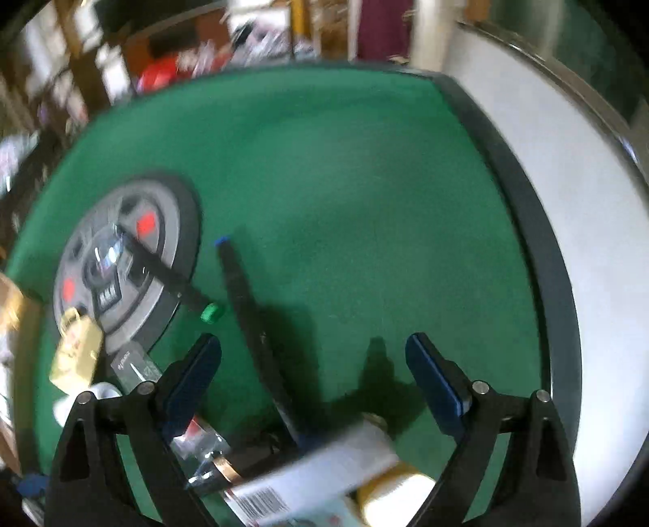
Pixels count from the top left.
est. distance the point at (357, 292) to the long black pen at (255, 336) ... 6.8 cm
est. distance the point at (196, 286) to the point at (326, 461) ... 13.7 cm
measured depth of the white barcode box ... 8.7 cm
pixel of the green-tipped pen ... (170, 279)
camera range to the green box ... not in the image
